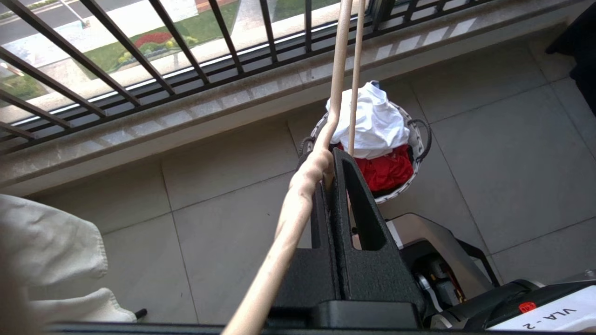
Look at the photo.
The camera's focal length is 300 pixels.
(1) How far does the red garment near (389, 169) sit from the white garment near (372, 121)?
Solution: 17.4 cm
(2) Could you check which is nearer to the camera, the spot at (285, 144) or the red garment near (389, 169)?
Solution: the red garment near (389, 169)
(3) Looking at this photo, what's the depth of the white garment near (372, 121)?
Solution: 92.9 cm
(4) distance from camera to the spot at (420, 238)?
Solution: 104.0 cm
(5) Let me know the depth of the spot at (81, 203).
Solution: 138.1 cm
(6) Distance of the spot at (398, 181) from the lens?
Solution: 100.3 cm
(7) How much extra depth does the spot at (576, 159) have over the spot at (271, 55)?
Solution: 23.7 cm
